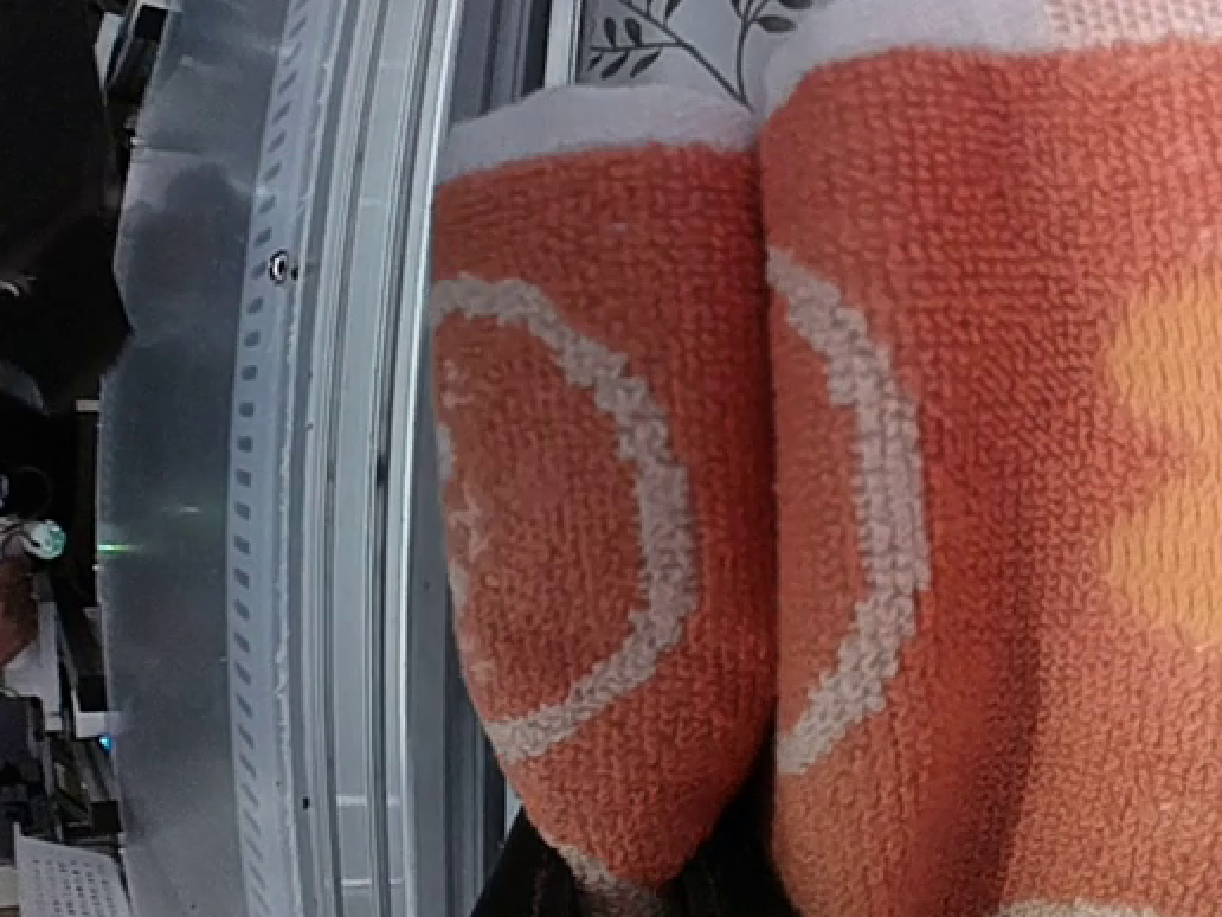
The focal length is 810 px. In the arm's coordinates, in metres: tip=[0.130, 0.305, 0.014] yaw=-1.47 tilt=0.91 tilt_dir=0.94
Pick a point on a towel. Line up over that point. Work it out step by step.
Towel: pixel (1073, 212)
Spot straight below the gripper: (698, 790)
Gap right in the picture ≈ 0.057 m
Gap up in the picture ≈ 0.063 m
Picture right, in the arm's axes = (cos(yaw), sin(yaw)) = (cos(-1.47), sin(-1.47)) = (0.101, -0.995)
Picture up, in the arm's axes = (-sin(yaw), cos(yaw)) = (0.995, 0.101)
Move = gap right * picture right + gap up * picture up = 0.057 * (0.101, -0.995) + 0.063 * (0.995, 0.101) = (0.068, -0.050) m
New position = tip + move = (0.130, 0.305) + (0.068, -0.050) = (0.198, 0.255) m
Distance to move = sqrt(0.068^2 + (-0.050)^2) = 0.084 m
Lined up to begin with (within 0.02 m)? 0.084 >= 0.02, so no
